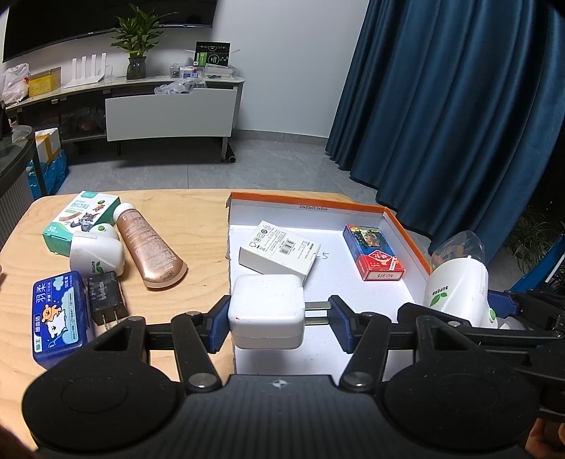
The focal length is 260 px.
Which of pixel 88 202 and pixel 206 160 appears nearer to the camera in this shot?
pixel 88 202

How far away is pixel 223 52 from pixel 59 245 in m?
1.397

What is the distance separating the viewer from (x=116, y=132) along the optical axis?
0.947 m

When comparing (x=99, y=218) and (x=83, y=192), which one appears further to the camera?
(x=83, y=192)

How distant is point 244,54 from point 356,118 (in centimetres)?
77.4

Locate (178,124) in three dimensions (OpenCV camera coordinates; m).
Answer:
(-0.459, -0.527, 1.045)

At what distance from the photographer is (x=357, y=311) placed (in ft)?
0.891

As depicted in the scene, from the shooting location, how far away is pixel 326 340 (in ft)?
0.776

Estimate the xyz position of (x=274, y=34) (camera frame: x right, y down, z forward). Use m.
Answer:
(-0.039, -1.224, 1.209)

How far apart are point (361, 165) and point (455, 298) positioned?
1443 millimetres

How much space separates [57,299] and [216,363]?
15.4 centimetres

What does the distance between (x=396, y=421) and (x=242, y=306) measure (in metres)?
0.100

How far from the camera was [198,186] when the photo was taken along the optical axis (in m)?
1.136

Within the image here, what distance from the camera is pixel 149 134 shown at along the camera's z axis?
1.021 meters

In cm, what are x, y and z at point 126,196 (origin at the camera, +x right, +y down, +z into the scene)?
(-23.7, -7.0, 35.3)

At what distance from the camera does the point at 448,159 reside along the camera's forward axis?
0.947 metres

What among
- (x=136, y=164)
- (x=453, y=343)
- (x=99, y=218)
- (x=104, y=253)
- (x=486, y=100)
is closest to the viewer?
(x=453, y=343)

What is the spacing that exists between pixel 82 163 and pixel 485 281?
1.622 m

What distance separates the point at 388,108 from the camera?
3.920 feet

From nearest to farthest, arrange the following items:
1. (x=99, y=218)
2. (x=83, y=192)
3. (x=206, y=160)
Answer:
1. (x=99, y=218)
2. (x=83, y=192)
3. (x=206, y=160)

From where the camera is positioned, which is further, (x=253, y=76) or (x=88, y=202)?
(x=253, y=76)

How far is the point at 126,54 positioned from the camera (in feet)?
3.288

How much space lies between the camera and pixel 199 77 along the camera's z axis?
41.08 inches
